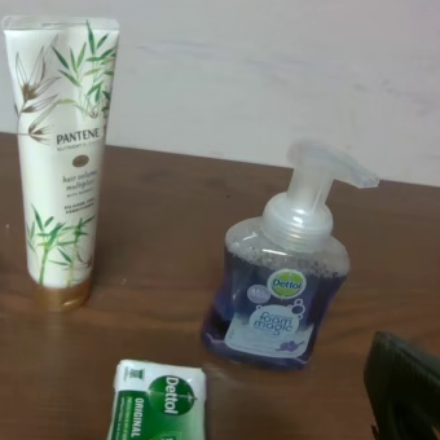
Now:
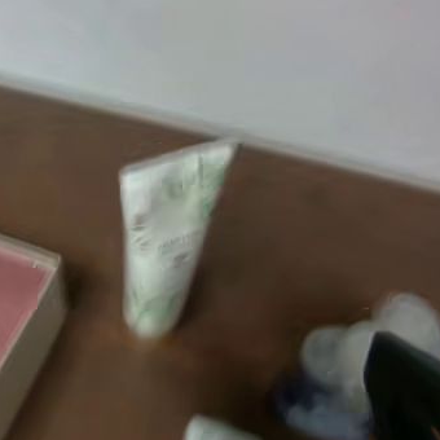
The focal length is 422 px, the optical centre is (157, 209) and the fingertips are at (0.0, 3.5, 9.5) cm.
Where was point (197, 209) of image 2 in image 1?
[92, 96]
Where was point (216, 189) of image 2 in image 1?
[109, 74]
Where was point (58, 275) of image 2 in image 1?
out of view
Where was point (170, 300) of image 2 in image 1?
[77, 232]
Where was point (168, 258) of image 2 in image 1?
[68, 157]
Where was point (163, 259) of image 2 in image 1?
[62, 158]
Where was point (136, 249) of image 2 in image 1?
[30, 140]
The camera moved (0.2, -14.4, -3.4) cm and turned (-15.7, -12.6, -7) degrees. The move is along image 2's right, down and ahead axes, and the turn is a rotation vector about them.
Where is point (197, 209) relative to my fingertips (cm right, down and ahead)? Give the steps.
Match in image 1: (92, 96)
Lens distortion: small
Without the rotation = (92, 96) rotated by (15.7, 12.6, 7) degrees = (207, -43)
Shift in y = -43 - 209 = -252 px
Pixels from centre = -43 - 209 = -252 px
Depth = (focal length * move down - pixels from centre * move ahead) / shift = (422 * (-14.4) - (-252) * (-3.4)) / (-252) = (-6076.8 - 856.8) / (-252) = -6933.6 / (-252) = 27.5 cm
Right of the camera = (x - centre x) * depth / focal length = (197 - 157) * 27.5 / 422 = 2.6 cm
Down from the camera = (y - centre y) * depth / focal length = (209 - 209) * 27.5 / 422 = 0.0 cm
From the fingertips = (right, down, depth) - fingertips = (2.6, 0.0, 27.5) - (0.0, 3.5, 9.5) = (2.6, -3.5, 18.0) cm
Between the fingers? no
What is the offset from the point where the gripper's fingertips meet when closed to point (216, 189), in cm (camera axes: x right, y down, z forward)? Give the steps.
Match in image 1: (109, 74)
Lens distortion: small
Without the rotation = (109, 74) rotated by (15.7, 12.6, 7) degrees = (230, -70)
Shift in y = -70 - 189 = -259 px
Pixels from centre = -70 - 209 = -279 px
Depth = (focal length * move down - pixels from centre * move ahead) / shift = (422 * (-14.4) - (-279) * (-3.4)) / (-259) = (-6076.8 - 948.6) / (-259) = -7025.4 / (-259) = 27.1 cm
Right of the camera = (x - centre x) * depth / focal length = (216 - 157) * 27.1 / 422 = 3.8 cm
Down from the camera = (y - centre y) * depth / focal length = (189 - 209) * 27.1 / 422 = -1.3 cm
From the fingertips = (right, down, depth) - fingertips = (3.8, -1.3, 27.1) - (0.0, 3.5, 9.5) = (3.8, -4.8, 17.6) cm
Between the fingers? no
